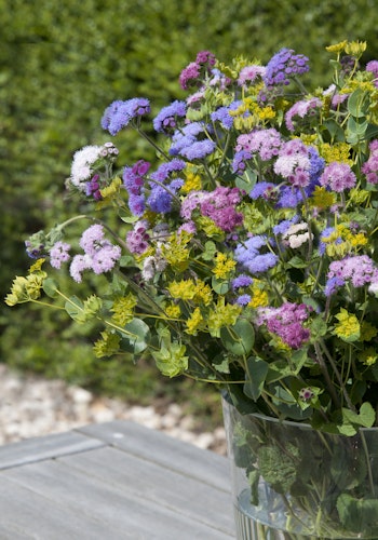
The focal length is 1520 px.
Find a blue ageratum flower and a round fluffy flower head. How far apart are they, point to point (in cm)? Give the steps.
Blue ageratum flower: at (255, 255), depth ≈ 187.8 cm
Round fluffy flower head: at (287, 323), depth ≈ 182.7 cm
Gap across the image ≈ 9.0 cm
Depth gap = 187.8 - 182.7 = 5.1 cm
Straight-line distance = √(gap across the image² + depth gap²) = √(9.0² + 5.1²) = 10.3 cm
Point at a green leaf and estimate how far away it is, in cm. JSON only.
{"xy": [255, 377], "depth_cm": 188.3}
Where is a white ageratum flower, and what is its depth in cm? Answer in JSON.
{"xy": [83, 165], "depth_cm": 194.9}
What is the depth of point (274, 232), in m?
1.894
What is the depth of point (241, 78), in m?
2.101
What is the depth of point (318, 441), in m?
1.941
